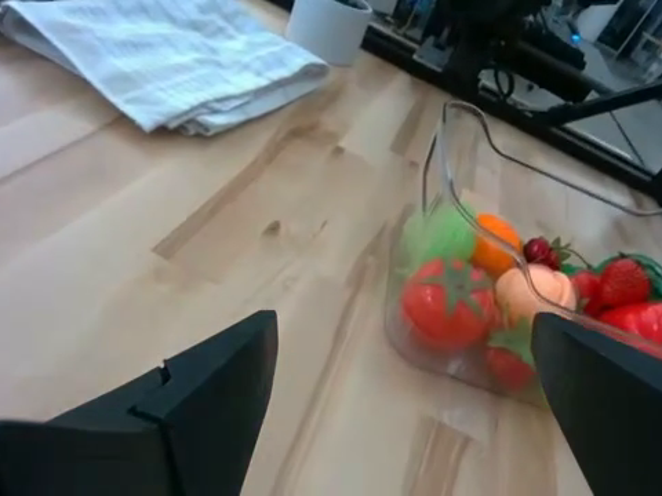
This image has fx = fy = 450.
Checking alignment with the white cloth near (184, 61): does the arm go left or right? Left
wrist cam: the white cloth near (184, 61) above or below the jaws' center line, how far Up by 78 millimetres
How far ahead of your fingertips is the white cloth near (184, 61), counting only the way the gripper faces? 278 millimetres
